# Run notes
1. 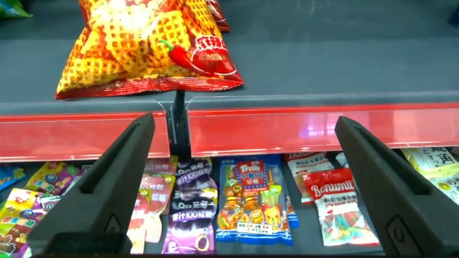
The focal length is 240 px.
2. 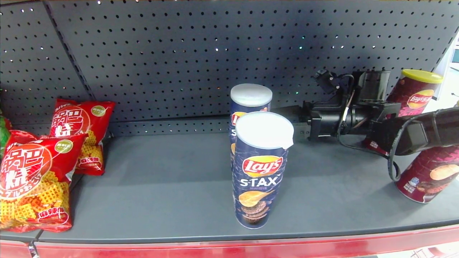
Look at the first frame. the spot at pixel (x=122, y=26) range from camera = 0.128m
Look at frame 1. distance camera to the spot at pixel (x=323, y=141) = 0.157m
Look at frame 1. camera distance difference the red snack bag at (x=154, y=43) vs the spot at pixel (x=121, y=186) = 0.051m
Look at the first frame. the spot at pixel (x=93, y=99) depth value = 0.141m
